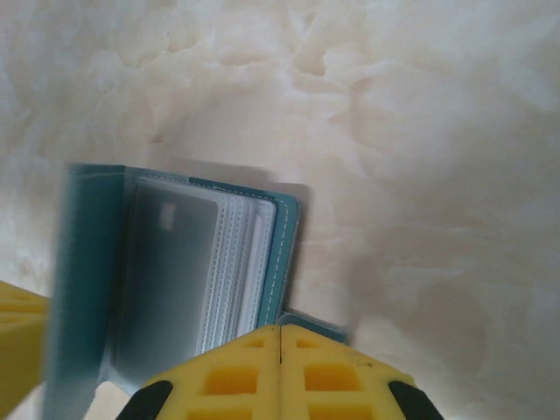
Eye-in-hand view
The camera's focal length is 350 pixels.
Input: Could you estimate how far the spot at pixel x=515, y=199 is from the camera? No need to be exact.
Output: About 94 mm.
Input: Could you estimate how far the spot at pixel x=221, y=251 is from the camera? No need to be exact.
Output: About 123 mm.
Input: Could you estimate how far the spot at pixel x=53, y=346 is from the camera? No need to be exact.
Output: About 107 mm.
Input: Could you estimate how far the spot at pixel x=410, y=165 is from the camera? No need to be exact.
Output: About 108 mm.
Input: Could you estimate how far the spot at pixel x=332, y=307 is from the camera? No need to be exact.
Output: About 119 mm.
